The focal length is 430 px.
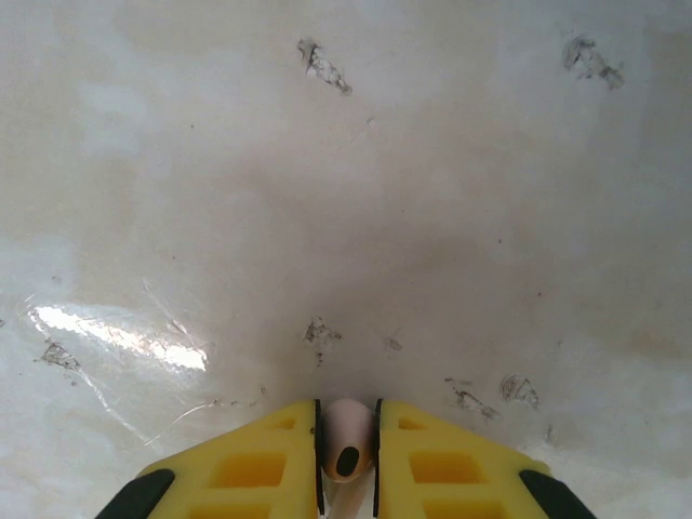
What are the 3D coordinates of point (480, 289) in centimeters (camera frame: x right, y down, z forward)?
(2.9, 0.5, 9.1)

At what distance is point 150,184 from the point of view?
8.4 centimetres

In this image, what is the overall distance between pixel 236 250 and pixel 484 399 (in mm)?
64

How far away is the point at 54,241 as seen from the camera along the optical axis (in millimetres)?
85

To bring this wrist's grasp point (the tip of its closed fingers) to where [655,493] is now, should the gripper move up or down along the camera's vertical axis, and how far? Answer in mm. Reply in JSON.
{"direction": "down", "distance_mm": 21}

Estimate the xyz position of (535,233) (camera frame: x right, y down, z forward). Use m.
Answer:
(0.040, -0.007, 0.089)

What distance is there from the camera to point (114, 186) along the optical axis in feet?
0.274

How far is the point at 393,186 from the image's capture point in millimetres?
86

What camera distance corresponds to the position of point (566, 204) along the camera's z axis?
0.089m

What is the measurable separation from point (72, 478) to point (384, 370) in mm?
74

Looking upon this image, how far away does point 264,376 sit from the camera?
3.63 inches

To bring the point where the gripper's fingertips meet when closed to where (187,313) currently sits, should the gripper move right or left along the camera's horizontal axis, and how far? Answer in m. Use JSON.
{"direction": "left", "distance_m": 0.034}

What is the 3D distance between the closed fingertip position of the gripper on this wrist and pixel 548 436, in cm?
4.7

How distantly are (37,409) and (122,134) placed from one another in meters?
0.062

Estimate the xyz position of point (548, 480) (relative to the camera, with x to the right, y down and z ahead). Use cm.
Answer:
(2.9, 3.1, 6.0)

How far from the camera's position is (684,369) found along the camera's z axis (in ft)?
0.318

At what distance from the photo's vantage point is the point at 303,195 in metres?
0.086

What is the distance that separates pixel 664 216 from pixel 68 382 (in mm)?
133

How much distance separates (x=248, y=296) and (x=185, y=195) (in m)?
0.024

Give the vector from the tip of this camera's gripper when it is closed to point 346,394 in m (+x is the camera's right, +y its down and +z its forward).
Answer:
(-0.001, -0.007, 0.001)

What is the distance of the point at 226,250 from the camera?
0.087 m

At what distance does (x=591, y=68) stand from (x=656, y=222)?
0.116 feet
